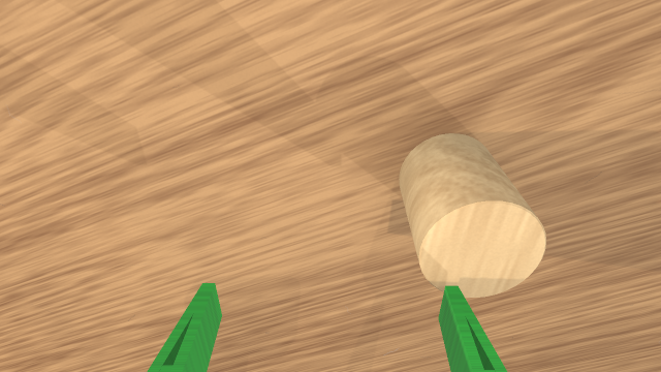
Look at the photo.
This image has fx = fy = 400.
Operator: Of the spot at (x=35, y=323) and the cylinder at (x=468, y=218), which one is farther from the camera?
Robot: The spot at (x=35, y=323), it's more distant.
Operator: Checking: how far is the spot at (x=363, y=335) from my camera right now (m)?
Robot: It's 0.208m away.
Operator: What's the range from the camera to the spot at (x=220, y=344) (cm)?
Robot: Approximately 21.4cm.
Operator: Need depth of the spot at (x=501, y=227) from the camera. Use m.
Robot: 0.114m.
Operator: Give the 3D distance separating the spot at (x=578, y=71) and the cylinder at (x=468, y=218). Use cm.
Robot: Looks like 7.2cm.
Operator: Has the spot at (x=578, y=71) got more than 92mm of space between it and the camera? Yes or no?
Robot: yes
